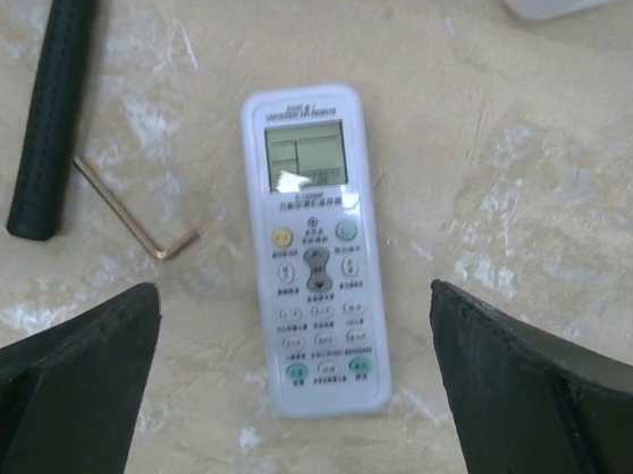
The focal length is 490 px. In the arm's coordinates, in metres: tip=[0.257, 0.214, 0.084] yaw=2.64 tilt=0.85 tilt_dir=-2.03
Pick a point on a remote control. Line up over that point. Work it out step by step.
Remote control: at (302, 123)
Going straight down, the gripper lands at: (299, 279)
Error right in the image ≈ 0.001 m
Error up in the image ≈ 0.061 m
Image right, in the arm's axes = (cos(yaw), sin(yaw)) = (cos(2.64), sin(2.64)) = (-0.877, 0.481)
Image up, in the arm's axes = (-sin(yaw), cos(yaw)) = (-0.481, -0.877)
Move = error right × image right + error up × image up = 0.001 × (-0.877, 0.481) + 0.061 × (-0.481, -0.877) = (-0.030, -0.053) m
New position = tip + move = (0.257, 0.214) + (-0.030, -0.053) = (0.227, 0.161) m
Length of the move = √((-0.030)² + (-0.053)²) = 0.061 m
Already lined up (within 0.02 m)? 0.061 ≥ 0.02, so no
